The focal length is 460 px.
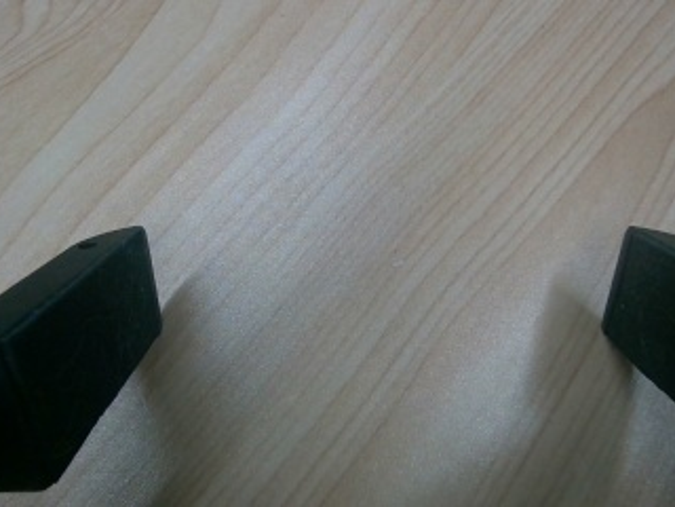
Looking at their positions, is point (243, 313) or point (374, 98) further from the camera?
point (374, 98)

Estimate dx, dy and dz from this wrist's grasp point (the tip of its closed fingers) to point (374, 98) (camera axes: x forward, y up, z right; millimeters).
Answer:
(7, 42, -3)

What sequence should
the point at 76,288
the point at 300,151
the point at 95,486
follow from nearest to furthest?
the point at 76,288 → the point at 95,486 → the point at 300,151

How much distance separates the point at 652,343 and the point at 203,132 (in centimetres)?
10.5

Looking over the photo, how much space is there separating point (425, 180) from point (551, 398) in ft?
0.18

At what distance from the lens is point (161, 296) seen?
9.9 cm

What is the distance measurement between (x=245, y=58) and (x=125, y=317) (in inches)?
3.17

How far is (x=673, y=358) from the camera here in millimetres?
70

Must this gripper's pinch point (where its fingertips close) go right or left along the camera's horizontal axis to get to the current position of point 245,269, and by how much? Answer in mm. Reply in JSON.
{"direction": "left", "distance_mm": 33}

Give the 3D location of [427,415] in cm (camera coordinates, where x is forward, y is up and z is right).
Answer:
(8.9, -3.2, 1.8)

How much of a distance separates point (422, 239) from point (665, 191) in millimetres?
60

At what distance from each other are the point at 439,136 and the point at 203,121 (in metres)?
0.06

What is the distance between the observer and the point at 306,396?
9.1 centimetres

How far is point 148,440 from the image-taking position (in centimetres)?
8.8

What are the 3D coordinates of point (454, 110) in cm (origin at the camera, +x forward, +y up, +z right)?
(11.6, 3.7, 3.0)

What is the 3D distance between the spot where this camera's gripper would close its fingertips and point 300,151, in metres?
0.04

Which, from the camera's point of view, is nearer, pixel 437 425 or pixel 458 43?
pixel 437 425

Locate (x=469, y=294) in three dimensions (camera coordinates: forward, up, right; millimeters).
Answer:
(98, -9, 28)

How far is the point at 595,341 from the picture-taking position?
0.09 meters

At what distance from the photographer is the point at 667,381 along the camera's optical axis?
72 millimetres

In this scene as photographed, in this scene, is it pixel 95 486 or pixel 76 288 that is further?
pixel 95 486

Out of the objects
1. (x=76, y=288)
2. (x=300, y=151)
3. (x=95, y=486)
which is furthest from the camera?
(x=300, y=151)

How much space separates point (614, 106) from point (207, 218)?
10.7 cm

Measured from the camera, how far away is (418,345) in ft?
0.31

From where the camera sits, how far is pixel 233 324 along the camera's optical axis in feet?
0.32

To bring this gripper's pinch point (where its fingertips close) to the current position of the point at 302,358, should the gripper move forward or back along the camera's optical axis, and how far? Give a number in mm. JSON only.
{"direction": "back", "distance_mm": 17}

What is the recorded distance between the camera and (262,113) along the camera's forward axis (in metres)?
0.12
